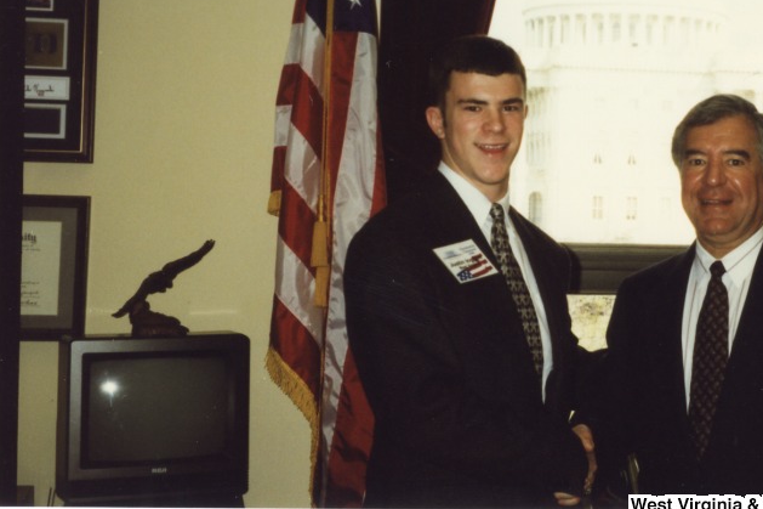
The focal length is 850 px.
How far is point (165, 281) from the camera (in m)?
2.332
